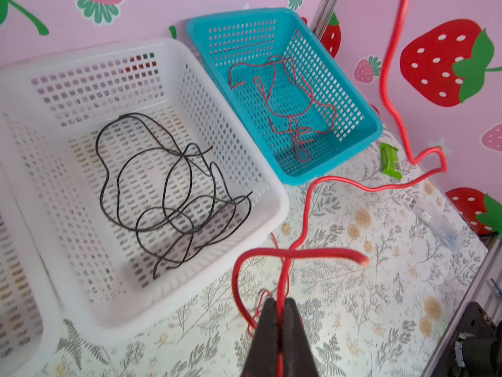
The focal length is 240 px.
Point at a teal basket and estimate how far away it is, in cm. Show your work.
Position in the image: (375, 126)
Edges: (236, 11), (340, 164)
Span in the image = √((340 - 236)² + (164 - 11)²) = 185 px
Actual span ≈ 34.6 cm
Depth = focal length × actual span / span in the image = 240 × 34.6 / 185 = 44.9 cm
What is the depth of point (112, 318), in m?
0.252
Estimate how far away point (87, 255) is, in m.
0.288
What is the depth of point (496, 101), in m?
0.482
